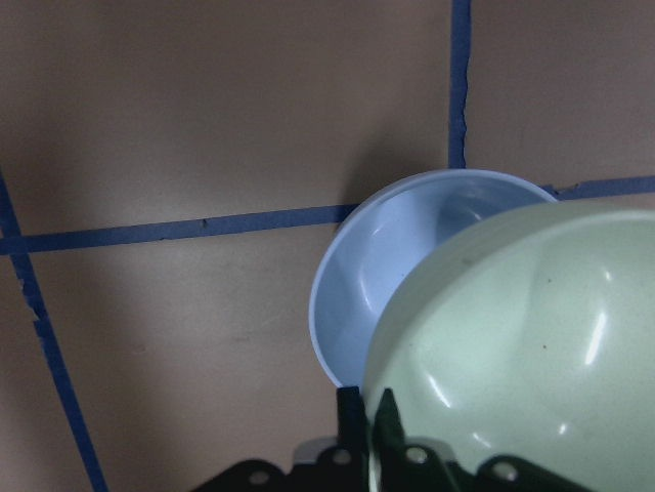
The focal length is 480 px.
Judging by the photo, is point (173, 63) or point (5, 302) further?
point (5, 302)

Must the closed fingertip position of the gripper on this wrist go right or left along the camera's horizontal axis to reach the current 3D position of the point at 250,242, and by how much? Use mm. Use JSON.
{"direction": "left", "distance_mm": 56}

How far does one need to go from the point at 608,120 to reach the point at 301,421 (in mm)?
254

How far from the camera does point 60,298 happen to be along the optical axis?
26.9cm

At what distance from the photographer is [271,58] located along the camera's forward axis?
230 mm

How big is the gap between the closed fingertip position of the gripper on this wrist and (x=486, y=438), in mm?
62

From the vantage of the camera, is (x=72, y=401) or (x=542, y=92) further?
(x=72, y=401)

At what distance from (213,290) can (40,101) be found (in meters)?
0.128

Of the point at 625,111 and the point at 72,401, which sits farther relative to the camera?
the point at 72,401

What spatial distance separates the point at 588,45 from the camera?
0.238m

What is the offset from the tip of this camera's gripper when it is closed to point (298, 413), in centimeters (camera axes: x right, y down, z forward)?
(-3.2, 5.1, 15.0)

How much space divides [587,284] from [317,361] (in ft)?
0.556

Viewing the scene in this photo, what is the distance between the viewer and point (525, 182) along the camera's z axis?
20.3 centimetres

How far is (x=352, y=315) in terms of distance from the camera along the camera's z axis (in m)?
0.262

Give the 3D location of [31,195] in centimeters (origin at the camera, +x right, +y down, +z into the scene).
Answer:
(-15.5, -2.6, 24.6)

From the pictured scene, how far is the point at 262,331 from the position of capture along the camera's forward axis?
0.286 meters

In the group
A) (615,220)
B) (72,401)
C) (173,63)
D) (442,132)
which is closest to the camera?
(615,220)

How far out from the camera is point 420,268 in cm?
17.1

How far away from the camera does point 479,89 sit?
0.794 ft

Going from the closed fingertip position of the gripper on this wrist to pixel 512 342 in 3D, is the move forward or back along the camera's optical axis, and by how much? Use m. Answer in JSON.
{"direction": "forward", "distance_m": 0.031}

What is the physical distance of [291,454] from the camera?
0.323 m

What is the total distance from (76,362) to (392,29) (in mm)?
258

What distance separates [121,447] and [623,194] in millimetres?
346

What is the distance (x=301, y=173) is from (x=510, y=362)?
0.136m

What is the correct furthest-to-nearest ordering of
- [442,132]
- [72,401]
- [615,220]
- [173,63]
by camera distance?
[72,401]
[442,132]
[173,63]
[615,220]

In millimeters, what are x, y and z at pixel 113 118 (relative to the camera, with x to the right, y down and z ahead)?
(-107, -63, 235)

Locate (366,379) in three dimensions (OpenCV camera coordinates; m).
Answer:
(0.012, 0.043, 0.153)
